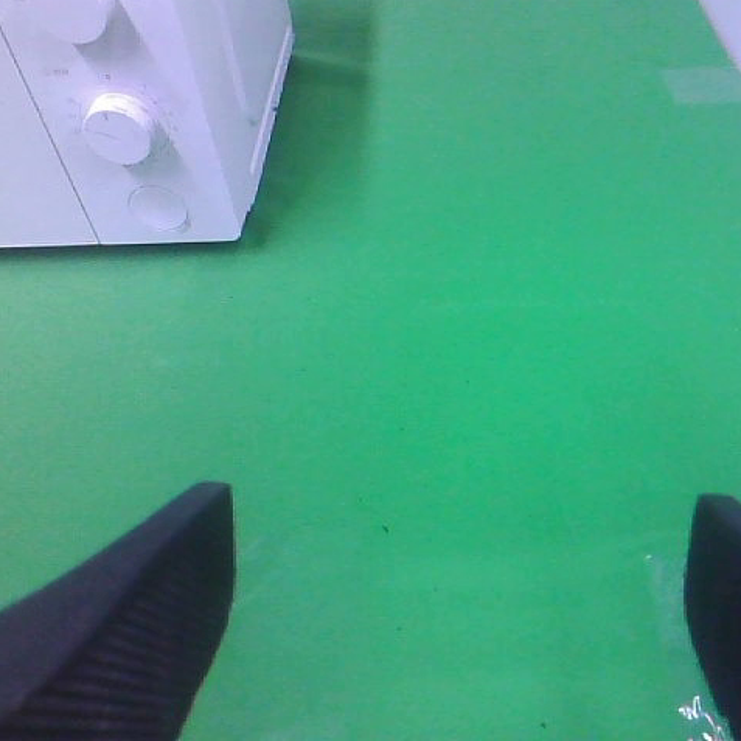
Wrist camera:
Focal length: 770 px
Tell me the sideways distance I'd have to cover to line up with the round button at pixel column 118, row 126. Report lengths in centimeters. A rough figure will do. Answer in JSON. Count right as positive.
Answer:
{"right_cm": -19}
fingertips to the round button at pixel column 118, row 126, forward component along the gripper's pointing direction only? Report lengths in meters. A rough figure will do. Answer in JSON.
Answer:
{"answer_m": 0.35}
